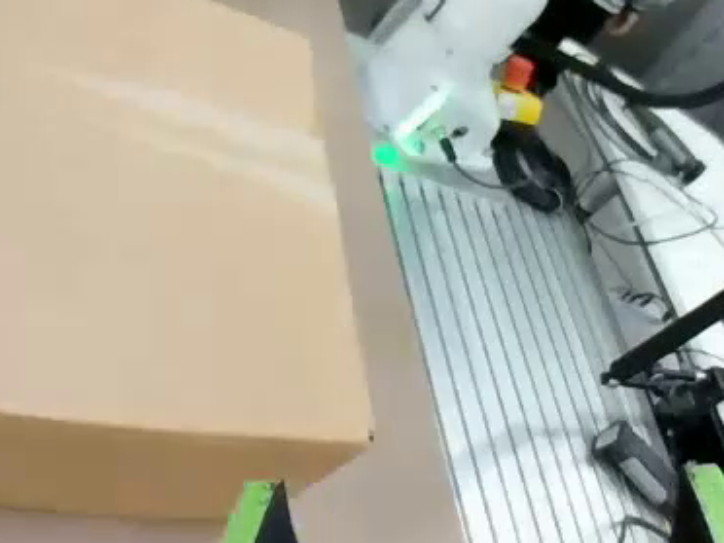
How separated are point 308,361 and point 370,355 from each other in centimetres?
15.8

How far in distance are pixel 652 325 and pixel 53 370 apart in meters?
0.793

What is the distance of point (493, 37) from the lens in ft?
2.442

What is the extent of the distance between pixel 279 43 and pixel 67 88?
148 millimetres

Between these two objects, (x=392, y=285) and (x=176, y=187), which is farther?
(x=392, y=285)

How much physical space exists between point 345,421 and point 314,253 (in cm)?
7.9

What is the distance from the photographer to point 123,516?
0.289 meters

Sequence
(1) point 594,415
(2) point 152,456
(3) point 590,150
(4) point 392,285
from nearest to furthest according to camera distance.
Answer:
(2) point 152,456 < (4) point 392,285 < (1) point 594,415 < (3) point 590,150

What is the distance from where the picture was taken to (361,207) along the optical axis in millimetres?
510

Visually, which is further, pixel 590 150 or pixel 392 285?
pixel 590 150

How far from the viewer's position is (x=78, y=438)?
0.218 m

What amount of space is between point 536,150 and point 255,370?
0.845 meters

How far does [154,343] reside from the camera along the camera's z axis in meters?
0.241

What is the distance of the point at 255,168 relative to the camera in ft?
1.055

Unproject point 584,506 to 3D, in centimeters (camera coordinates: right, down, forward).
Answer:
(22.7, 24.5, 67.8)

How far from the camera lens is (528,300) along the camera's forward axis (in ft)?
2.688

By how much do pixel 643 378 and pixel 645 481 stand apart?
0.420 ft

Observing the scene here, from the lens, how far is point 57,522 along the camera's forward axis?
274mm

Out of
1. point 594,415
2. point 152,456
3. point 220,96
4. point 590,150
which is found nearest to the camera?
point 152,456

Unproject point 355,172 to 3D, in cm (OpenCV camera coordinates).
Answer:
(-0.6, -7.5, 53.0)

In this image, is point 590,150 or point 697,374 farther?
point 590,150

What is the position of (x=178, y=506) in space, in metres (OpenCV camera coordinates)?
(-0.082, 0.102, 0.290)

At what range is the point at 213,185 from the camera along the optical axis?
0.976 feet
